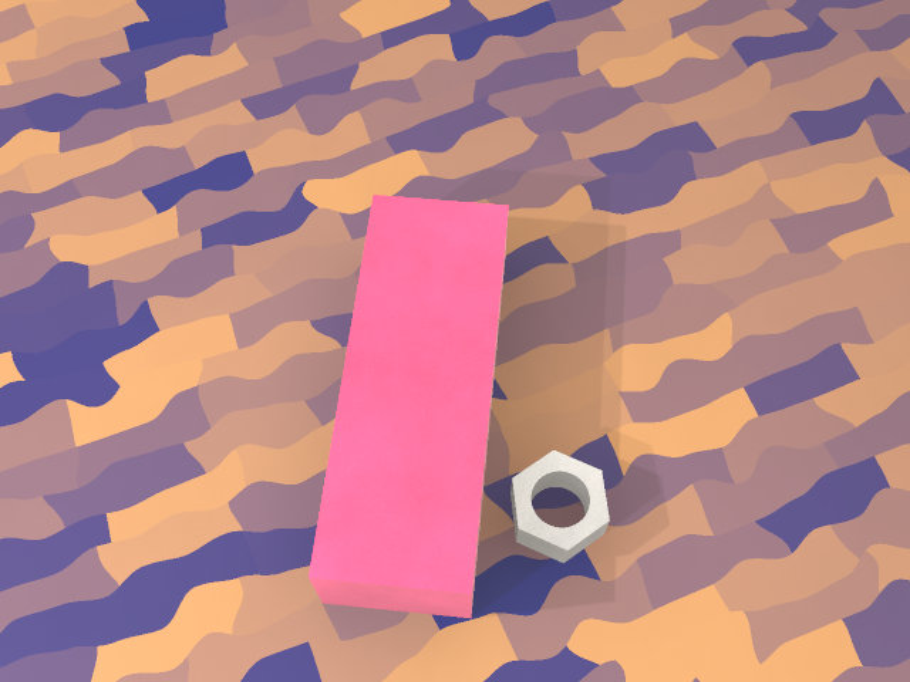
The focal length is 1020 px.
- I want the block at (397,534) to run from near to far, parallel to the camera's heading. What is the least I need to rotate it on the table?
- 7°
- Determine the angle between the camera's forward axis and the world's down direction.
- 27°
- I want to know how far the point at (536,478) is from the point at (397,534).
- 5.8 centimeters
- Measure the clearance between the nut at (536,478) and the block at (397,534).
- 1.0 centimeters
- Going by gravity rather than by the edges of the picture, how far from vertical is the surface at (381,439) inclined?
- 90°
